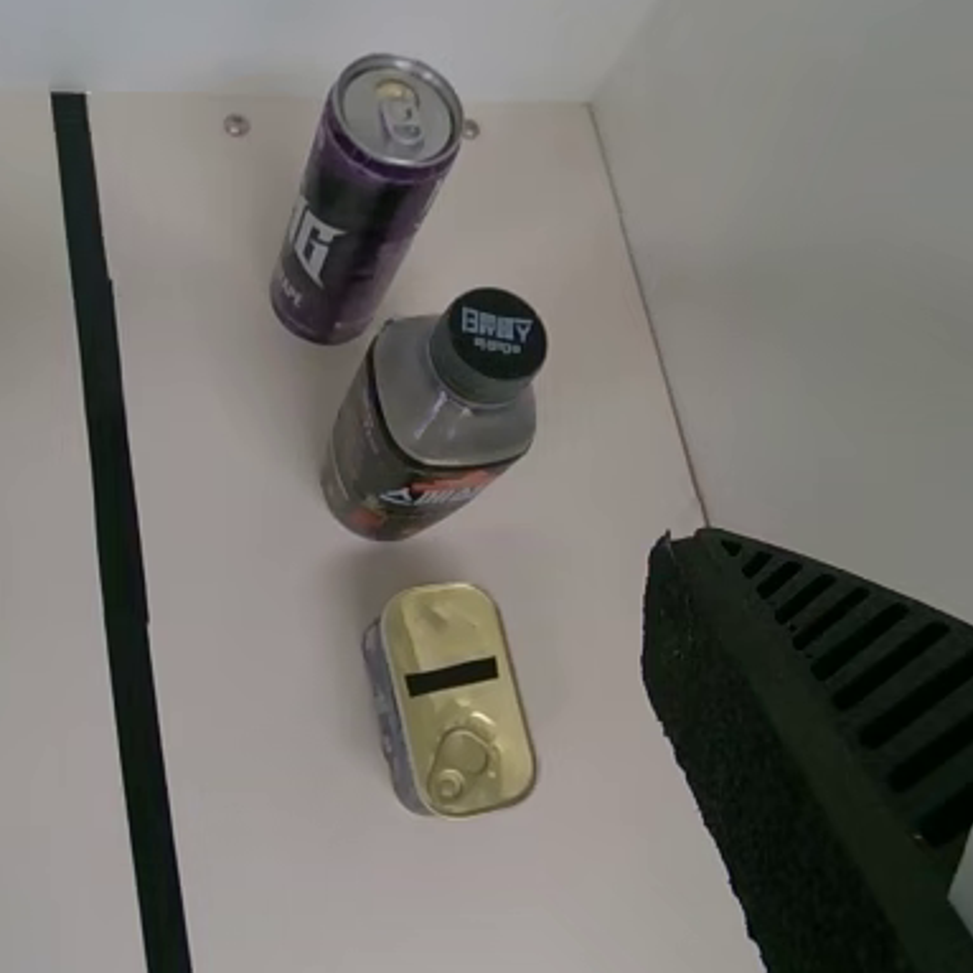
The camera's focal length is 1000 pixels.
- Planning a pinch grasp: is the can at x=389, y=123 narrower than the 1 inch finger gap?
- no
